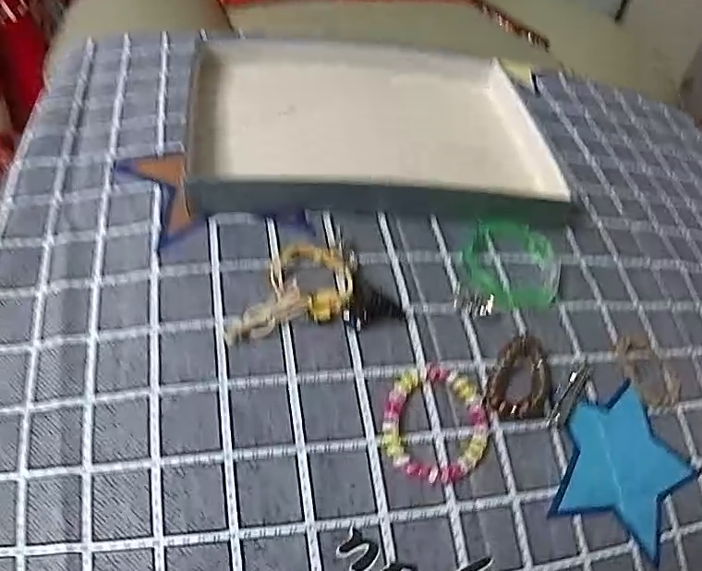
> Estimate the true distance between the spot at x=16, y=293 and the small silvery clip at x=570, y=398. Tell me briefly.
About 36.6 cm.
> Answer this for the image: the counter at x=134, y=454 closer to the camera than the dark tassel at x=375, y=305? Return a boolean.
true
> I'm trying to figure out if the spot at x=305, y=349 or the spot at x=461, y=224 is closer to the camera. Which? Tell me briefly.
The spot at x=305, y=349, I think.
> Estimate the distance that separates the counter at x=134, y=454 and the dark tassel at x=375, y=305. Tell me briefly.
Looks like 17.1 cm.
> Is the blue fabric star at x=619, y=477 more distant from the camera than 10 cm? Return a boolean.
true
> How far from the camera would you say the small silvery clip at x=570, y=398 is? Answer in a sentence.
The camera is 34.4 cm from the small silvery clip at x=570, y=398.
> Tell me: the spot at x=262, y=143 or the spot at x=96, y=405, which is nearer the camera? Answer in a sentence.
The spot at x=96, y=405 sits closer.
